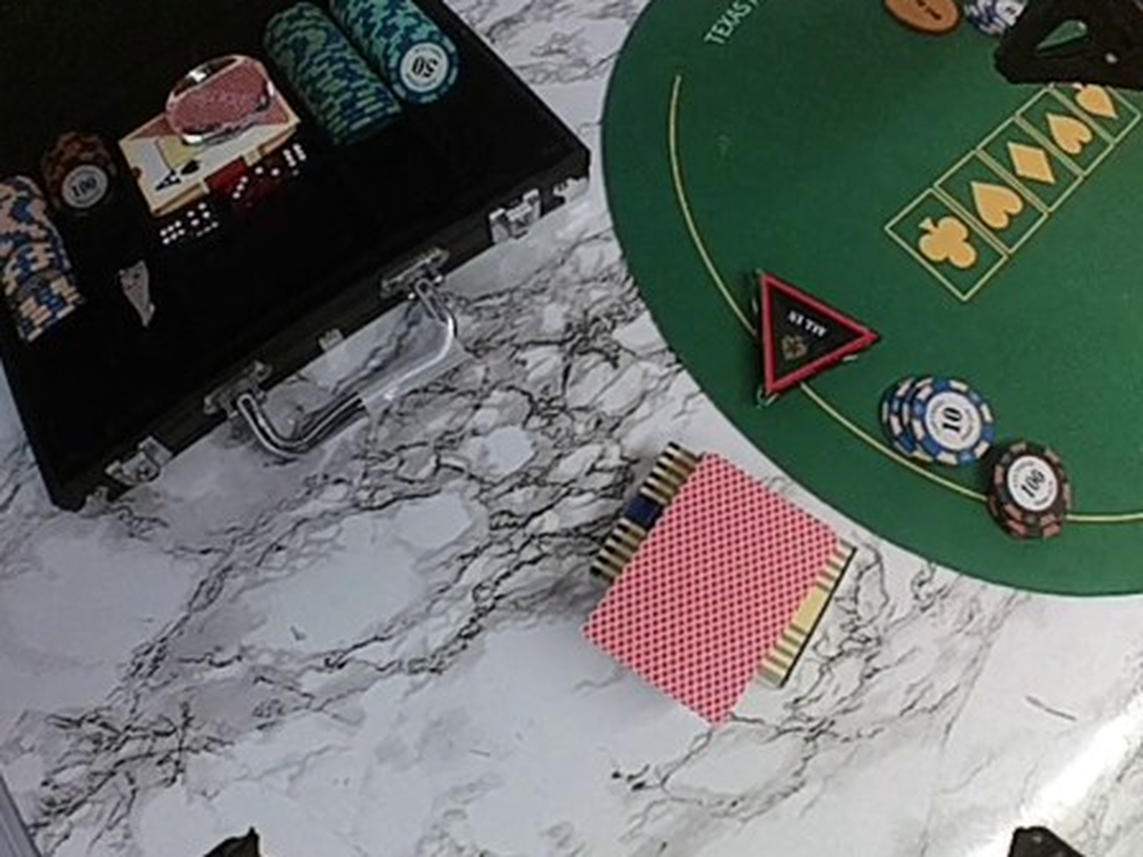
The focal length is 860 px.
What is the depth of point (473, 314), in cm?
39.5
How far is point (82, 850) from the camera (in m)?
0.305
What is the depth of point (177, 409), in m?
0.341
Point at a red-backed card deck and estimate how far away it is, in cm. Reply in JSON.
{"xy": [723, 572], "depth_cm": 32.2}
